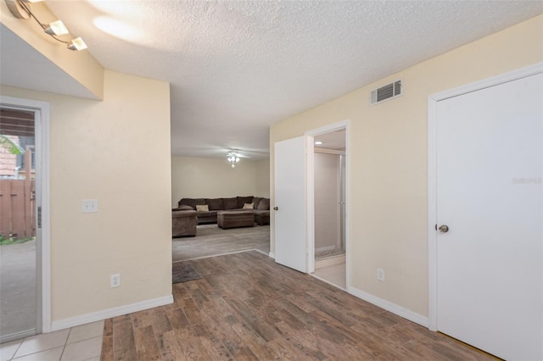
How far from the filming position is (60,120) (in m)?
2.19

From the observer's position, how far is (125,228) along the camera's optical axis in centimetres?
242

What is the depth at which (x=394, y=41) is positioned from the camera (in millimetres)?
1846

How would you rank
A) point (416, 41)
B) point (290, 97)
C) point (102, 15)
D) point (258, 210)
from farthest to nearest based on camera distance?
1. point (258, 210)
2. point (290, 97)
3. point (416, 41)
4. point (102, 15)

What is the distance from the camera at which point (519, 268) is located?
1657 mm

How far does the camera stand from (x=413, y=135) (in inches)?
89.0

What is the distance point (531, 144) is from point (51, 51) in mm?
3328

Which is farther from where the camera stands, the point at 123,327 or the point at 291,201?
the point at 291,201

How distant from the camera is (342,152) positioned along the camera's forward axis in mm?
4781

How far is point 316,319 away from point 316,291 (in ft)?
2.11

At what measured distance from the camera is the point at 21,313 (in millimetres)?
2146

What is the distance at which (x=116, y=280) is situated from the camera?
237 centimetres

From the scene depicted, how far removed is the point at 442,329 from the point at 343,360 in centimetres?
100

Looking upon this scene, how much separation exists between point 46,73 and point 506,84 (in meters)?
3.42

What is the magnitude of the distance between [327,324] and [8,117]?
3419 mm

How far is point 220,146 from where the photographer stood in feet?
21.7

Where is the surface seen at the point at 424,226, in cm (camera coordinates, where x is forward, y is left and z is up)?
(217, -142, -43)

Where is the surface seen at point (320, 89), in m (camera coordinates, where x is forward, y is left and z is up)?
(2.79, -0.58, 1.08)

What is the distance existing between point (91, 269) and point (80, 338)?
0.56 m

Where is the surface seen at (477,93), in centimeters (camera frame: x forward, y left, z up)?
(186, -163, 69)

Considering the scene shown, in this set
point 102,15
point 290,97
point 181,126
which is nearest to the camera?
point 102,15

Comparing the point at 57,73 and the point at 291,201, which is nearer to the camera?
the point at 57,73

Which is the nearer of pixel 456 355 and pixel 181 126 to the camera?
pixel 456 355
